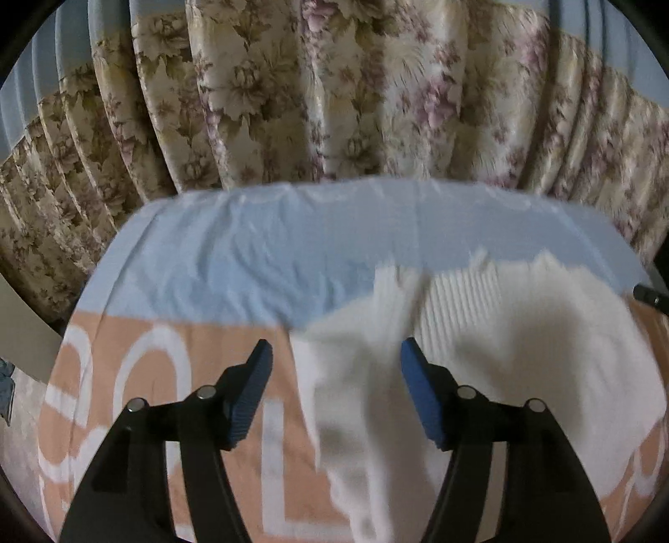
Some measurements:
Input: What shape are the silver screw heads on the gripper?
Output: Round.
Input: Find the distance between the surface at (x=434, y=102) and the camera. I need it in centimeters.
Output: 37.5 centimetres.
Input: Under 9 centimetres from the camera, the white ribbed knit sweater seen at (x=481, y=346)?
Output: no
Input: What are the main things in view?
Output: A white knit garment, a printed cloth, floral curtains and two black gripper fingers.
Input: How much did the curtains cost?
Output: The photo can't show that.
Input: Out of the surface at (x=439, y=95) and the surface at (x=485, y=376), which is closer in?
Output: Looks like the surface at (x=485, y=376).
